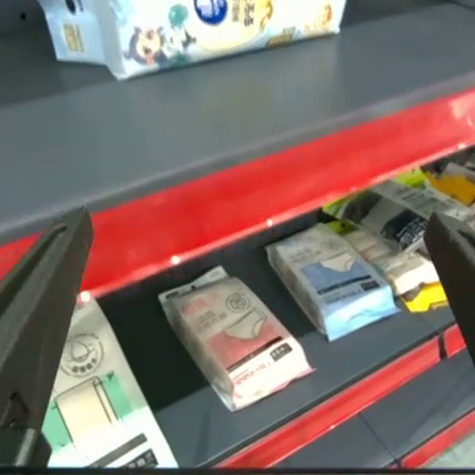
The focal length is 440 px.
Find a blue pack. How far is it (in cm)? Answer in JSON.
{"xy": [143, 37], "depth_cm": 30.8}
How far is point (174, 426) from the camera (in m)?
0.550
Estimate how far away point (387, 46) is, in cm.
35.6
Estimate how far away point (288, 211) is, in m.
0.268
